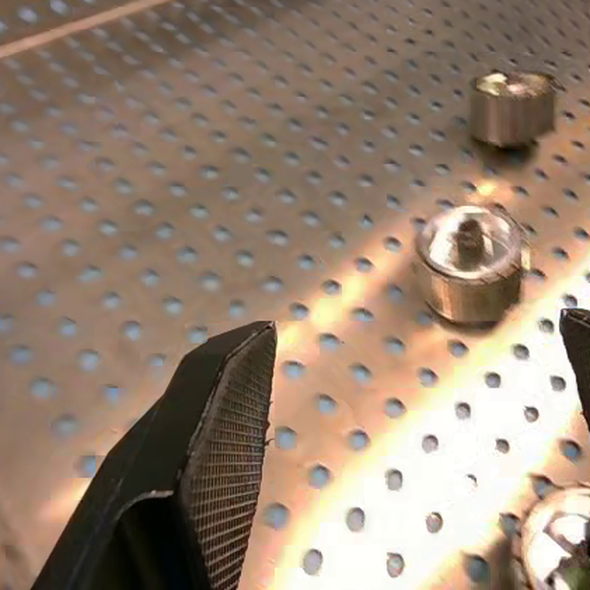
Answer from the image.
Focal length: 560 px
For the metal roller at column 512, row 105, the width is 43 mm.
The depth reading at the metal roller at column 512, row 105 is 282 mm.
